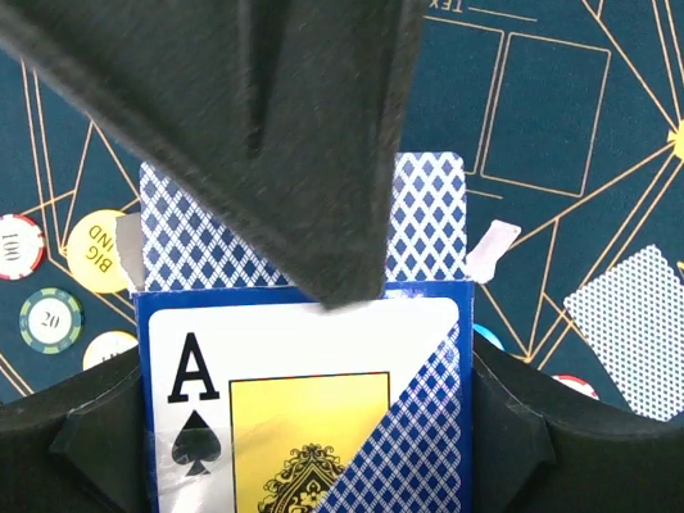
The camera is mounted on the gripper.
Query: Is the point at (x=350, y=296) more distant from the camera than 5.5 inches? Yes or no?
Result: No
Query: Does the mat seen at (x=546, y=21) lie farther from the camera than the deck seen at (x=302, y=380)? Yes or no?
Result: Yes
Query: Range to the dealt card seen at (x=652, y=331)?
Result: 11.2 inches
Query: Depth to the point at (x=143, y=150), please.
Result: 2.5 inches
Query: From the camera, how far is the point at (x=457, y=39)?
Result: 11.8 inches
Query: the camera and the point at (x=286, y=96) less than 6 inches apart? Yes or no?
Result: Yes
